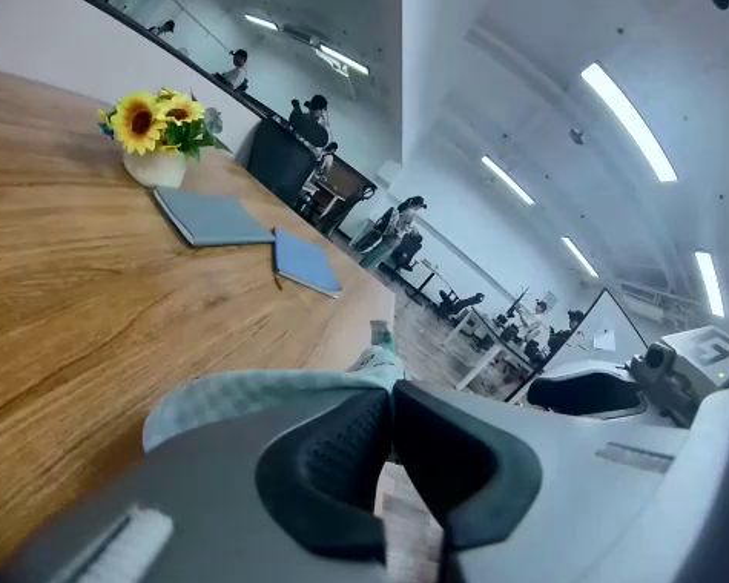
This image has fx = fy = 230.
The z-distance from the camera to point (324,62) is 354 cm.
Point (502,229) lies at roughly 429 cm from the camera.
Looking at point (511,106) and point (275,74), what sits nearer the lens is point (511,106).
The segment joining point (246,226) and point (511,106) has a length of 374 cm.
